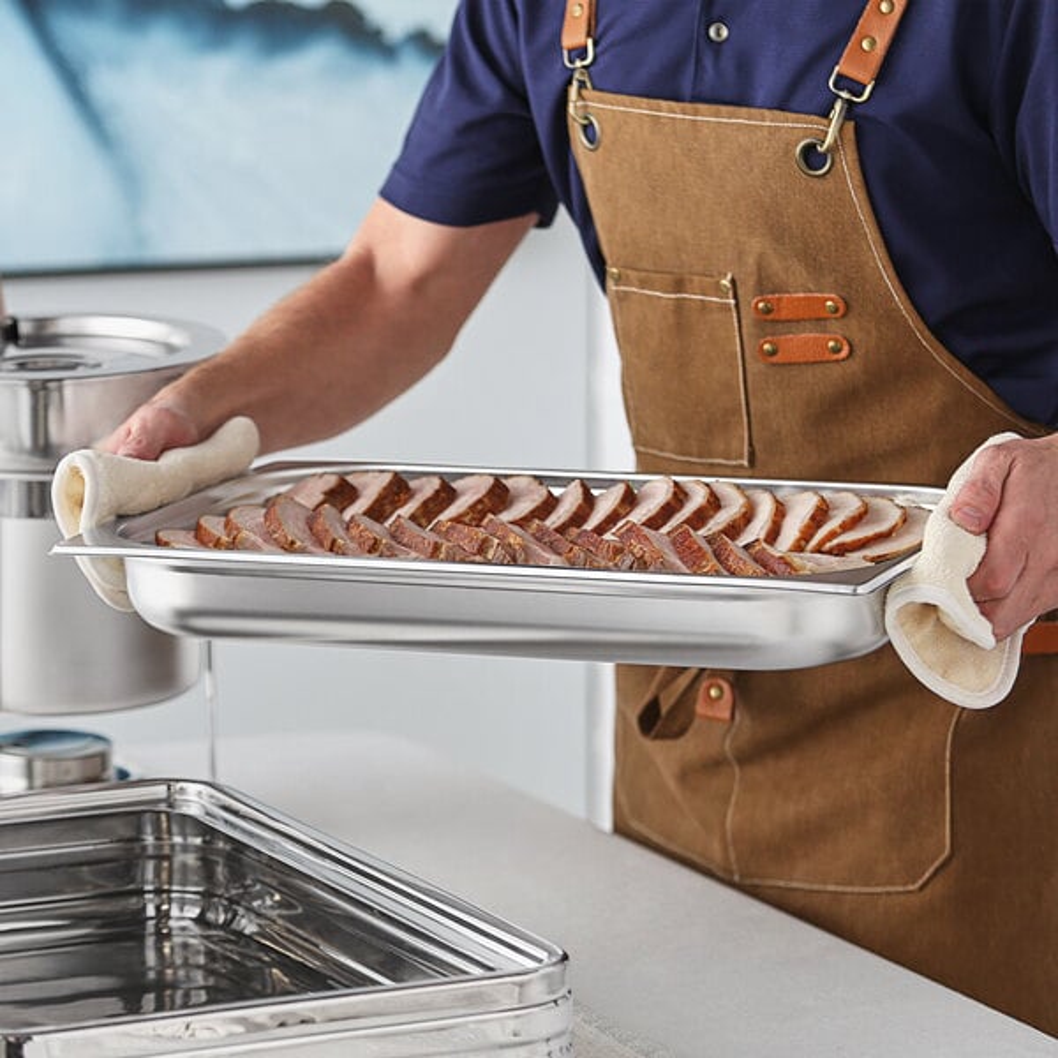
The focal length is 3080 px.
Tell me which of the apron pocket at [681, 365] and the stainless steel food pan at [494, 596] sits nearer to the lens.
stainless steel food pan

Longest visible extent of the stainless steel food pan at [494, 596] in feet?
1.7

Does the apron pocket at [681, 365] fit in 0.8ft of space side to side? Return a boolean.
true

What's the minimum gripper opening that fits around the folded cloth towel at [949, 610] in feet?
0.3

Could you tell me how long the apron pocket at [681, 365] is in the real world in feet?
0.5

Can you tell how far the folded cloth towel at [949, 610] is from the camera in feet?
6.2

